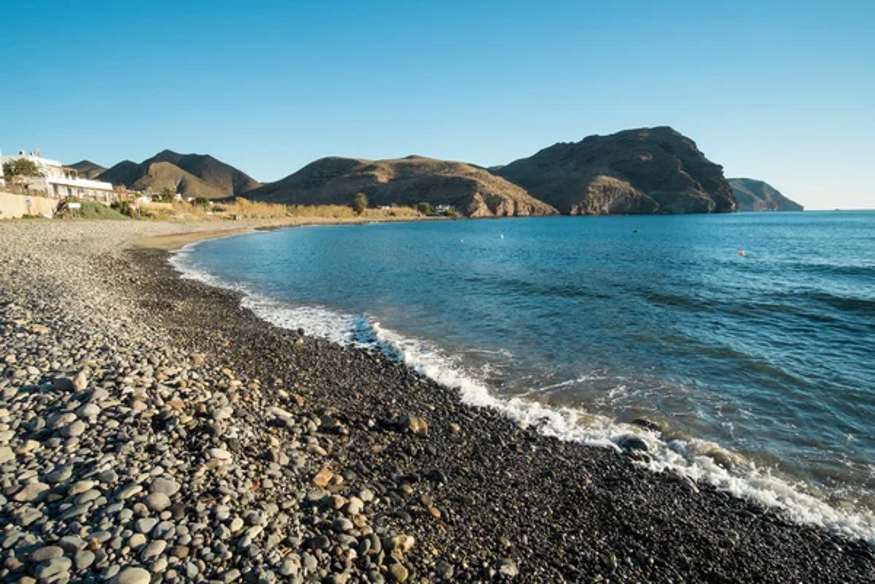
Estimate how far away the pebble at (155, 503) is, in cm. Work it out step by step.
Endpoints: (144, 501), (170, 501)
Actual size ≈ 30.5 cm
Size in pixels = 170 − 144 = 26 px
Focal length ≈ 440 px
Depth = focal length × actual size / size in pixels = 440 × 30.5 / 26 = 516.2 cm
